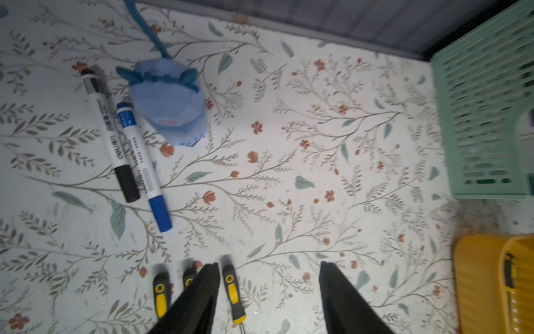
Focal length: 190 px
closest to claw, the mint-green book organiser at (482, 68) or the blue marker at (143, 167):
blue marker
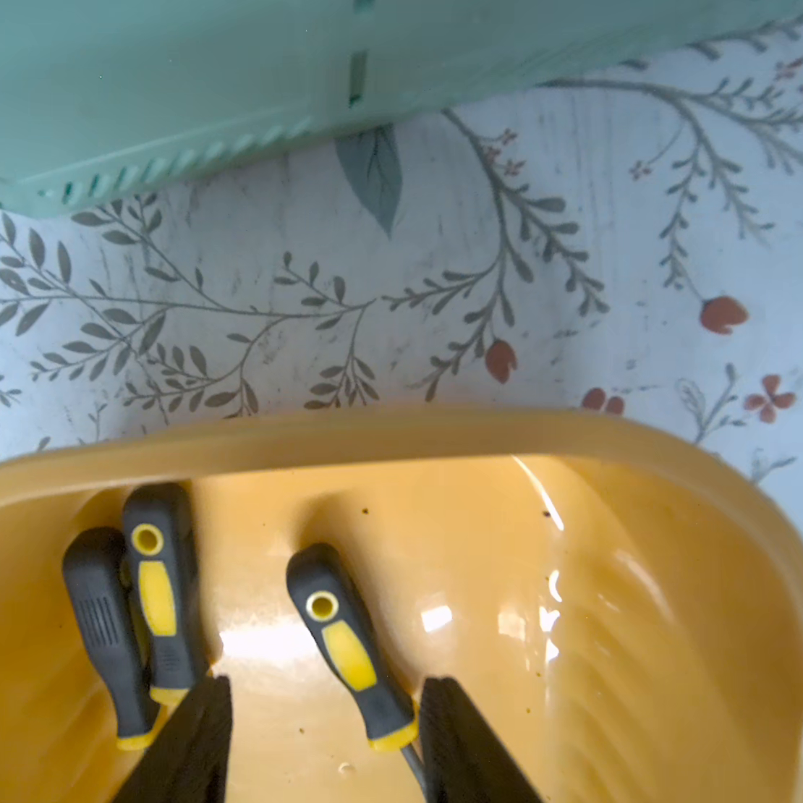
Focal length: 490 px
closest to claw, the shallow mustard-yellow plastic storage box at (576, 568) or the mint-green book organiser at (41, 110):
shallow mustard-yellow plastic storage box
